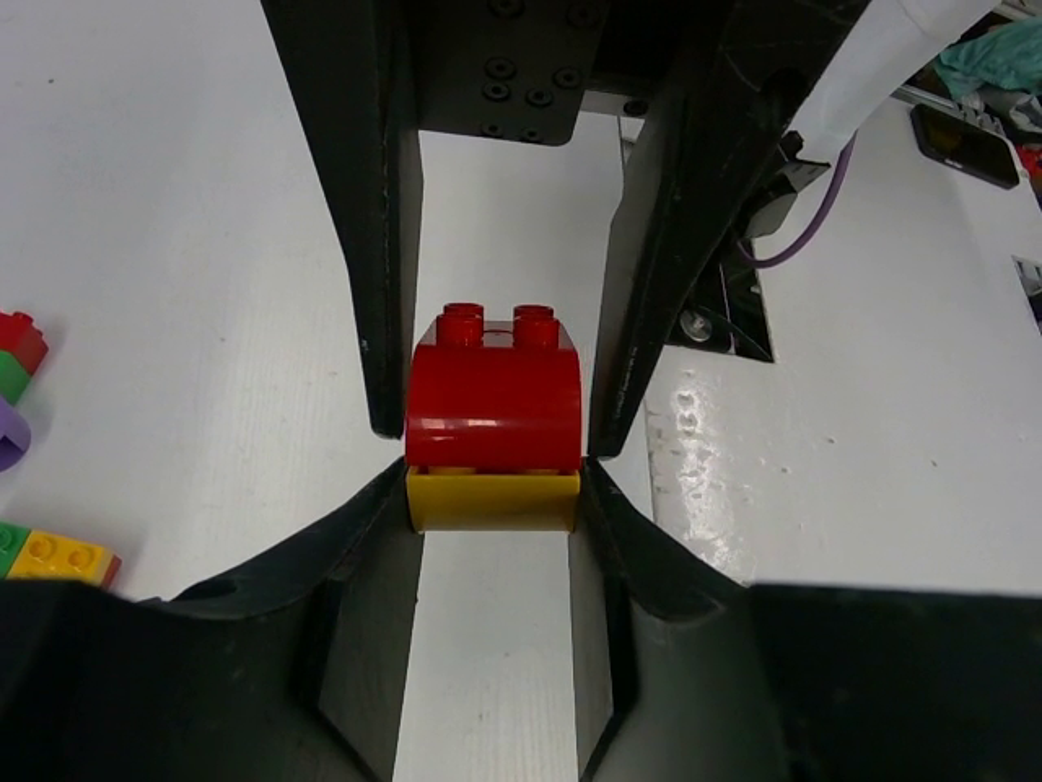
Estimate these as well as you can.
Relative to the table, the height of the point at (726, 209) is 304 millimeters.
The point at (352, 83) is 300 millimeters above the table.
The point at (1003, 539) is 0 millimeters above the table.
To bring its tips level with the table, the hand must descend 238 millimeters.
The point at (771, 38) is 327 millimeters above the table.
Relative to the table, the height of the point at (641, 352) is 278 millimeters.
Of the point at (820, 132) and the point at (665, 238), the point at (665, 238) is higher.
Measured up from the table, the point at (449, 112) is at 266 millimeters.
